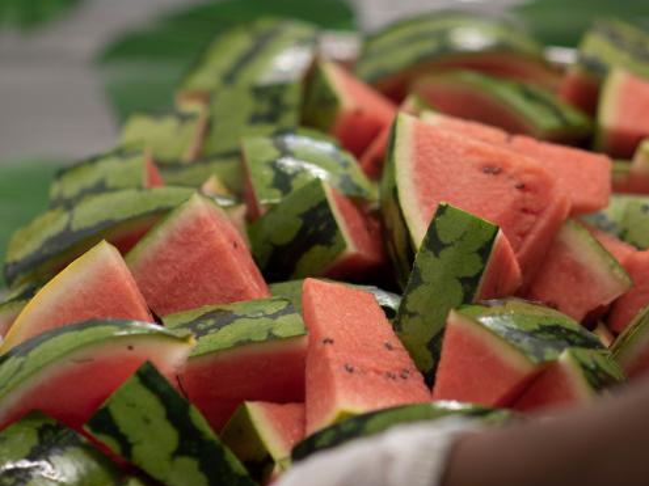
camera range to the watermelon wedge @ [466, 189] (cm):
106.8
camera range to the triangular fruit piece @ [551, 156] (cm):
113.6
true distance the triangular fruit piece @ [551, 156] to the watermelon wedge @ [466, 189] (cm):
9.0
